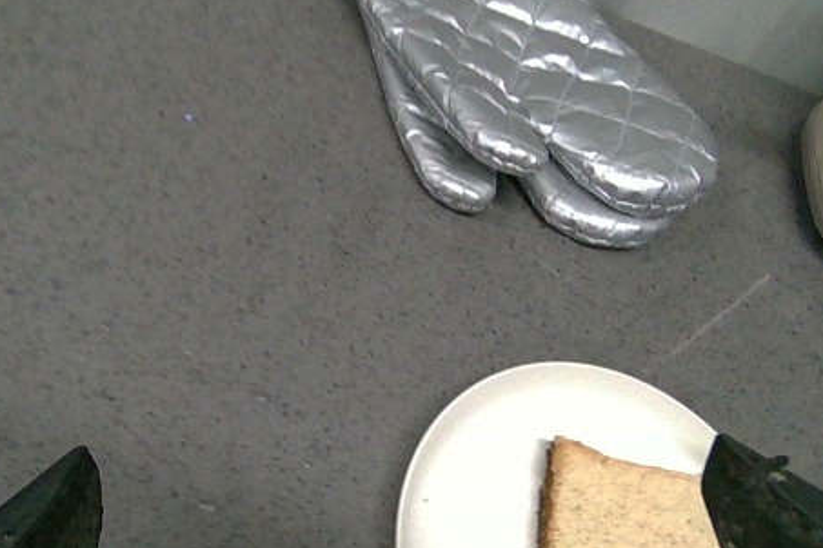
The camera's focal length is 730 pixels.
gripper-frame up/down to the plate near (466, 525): down by 15.8 centimeters
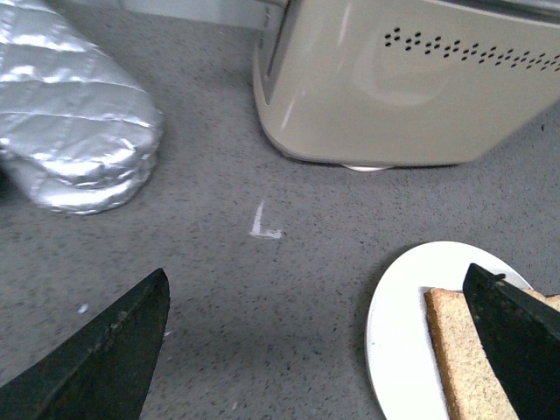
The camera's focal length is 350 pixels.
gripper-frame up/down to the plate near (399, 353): down by 15.9 centimeters
